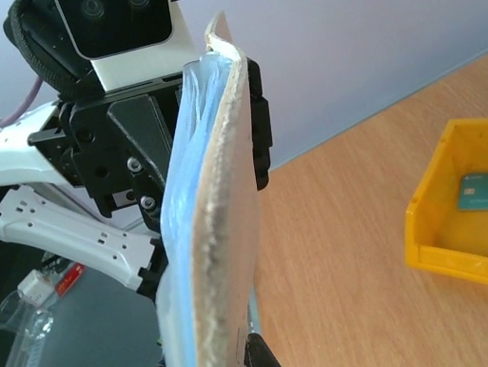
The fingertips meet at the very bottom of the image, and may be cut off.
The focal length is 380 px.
* **finger-to-yellow bin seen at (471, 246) gap:** 44 centimetres
